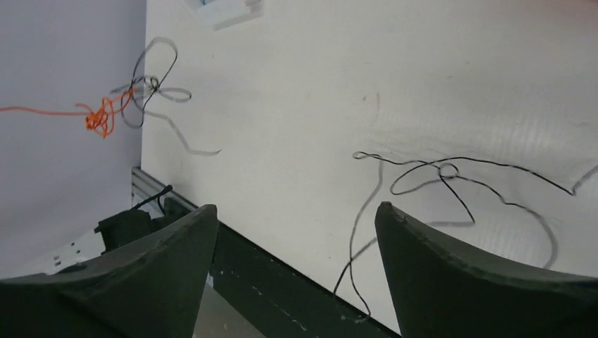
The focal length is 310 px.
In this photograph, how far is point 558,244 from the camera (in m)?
0.223

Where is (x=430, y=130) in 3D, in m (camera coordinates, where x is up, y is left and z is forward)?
(0.038, -0.121, 0.280)

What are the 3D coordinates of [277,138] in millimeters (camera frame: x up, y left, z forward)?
(46, 30, 417)

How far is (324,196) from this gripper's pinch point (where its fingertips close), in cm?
22.2

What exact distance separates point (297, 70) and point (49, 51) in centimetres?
57.1

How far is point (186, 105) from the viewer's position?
1.903ft

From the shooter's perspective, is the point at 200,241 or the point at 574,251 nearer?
the point at 200,241

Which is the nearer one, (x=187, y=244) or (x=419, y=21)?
(x=187, y=244)

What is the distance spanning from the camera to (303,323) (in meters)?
0.404

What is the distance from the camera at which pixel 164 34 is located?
623 millimetres

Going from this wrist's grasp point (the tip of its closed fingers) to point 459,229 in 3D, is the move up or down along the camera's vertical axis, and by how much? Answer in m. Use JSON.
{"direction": "down", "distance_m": 0.033}

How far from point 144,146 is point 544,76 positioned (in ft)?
2.478

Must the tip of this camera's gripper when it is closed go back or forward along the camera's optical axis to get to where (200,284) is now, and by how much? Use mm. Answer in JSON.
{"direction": "back", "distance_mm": 27}

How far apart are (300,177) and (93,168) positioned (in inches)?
23.50

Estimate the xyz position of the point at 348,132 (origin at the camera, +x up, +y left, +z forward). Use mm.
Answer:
(44, -55, 340)

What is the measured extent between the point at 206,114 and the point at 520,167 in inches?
18.06

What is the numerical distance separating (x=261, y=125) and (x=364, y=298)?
10.33 inches

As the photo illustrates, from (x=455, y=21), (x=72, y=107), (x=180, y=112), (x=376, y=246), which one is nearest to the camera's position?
(x=455, y=21)

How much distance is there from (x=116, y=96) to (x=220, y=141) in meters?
0.391

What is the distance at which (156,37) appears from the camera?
0.647m

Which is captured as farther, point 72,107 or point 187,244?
point 72,107

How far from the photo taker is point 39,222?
678 millimetres

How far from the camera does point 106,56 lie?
686 millimetres

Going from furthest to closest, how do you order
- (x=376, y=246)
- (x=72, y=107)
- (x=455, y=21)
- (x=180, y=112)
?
(x=72, y=107)
(x=180, y=112)
(x=376, y=246)
(x=455, y=21)

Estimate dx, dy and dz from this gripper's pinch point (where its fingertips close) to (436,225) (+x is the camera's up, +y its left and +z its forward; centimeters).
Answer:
(-3.2, -12.9, 13.3)

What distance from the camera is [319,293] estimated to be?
14.98 inches

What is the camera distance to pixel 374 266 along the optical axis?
33.0cm
